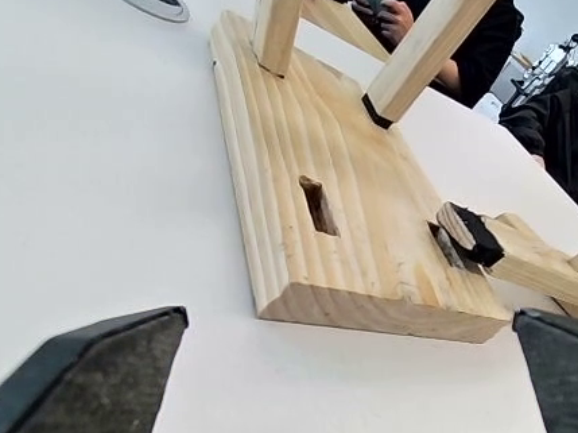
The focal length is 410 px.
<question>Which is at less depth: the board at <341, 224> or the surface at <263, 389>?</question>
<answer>the surface at <263, 389></answer>
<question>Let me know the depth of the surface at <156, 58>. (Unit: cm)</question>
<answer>28 centimetres</answer>
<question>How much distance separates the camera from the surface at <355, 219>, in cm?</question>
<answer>21 centimetres</answer>
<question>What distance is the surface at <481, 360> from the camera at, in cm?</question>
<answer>22 centimetres</answer>
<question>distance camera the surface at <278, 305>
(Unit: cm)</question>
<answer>16 centimetres</answer>
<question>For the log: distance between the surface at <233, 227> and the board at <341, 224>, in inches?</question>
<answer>2 inches</answer>
